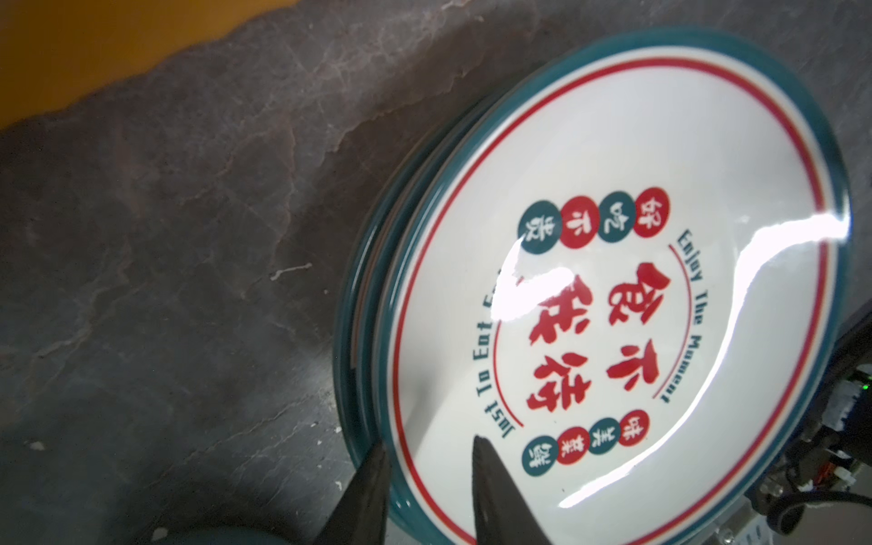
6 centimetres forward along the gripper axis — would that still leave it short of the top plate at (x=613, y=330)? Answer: No.
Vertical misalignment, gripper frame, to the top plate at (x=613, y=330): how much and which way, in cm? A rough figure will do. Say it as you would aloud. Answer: Up: one centimetre.
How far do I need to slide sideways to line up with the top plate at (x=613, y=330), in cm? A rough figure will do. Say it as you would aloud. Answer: Right: eight centimetres.
